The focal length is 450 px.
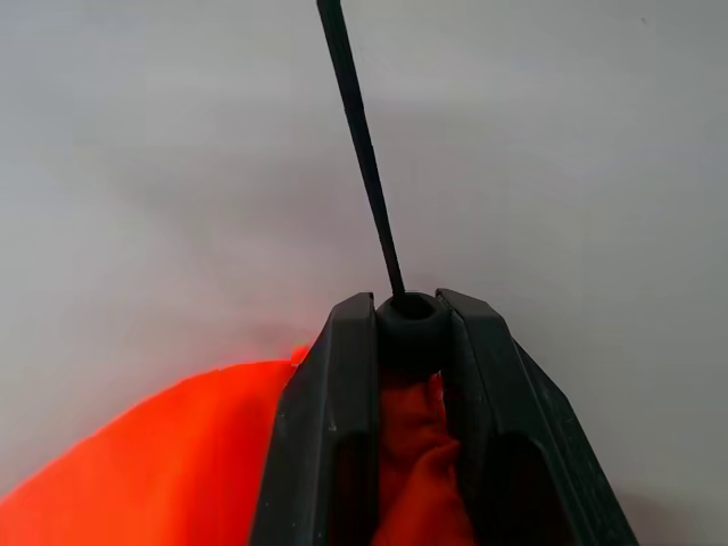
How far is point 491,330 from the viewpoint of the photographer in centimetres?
7.6

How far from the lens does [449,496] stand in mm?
67

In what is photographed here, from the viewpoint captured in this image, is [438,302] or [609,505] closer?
[609,505]

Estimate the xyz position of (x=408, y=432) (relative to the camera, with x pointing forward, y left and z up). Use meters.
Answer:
(0.077, -0.008, -0.027)

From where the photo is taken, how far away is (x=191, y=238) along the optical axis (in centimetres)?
13.2

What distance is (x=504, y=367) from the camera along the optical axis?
0.068 m

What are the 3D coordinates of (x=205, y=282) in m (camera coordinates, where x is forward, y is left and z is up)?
(0.125, 0.044, -0.002)

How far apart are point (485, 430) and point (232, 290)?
8.1 centimetres

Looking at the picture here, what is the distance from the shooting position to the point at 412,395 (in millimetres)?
85

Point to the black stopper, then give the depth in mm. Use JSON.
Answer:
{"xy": [410, 319], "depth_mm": 87}

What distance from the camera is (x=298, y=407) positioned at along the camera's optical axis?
0.209ft

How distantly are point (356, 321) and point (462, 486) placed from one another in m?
0.031

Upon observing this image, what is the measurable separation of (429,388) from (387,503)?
0.089ft

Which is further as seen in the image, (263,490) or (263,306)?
(263,306)

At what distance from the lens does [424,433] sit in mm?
77

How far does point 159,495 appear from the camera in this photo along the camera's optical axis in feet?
0.289

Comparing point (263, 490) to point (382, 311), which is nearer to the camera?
point (263, 490)
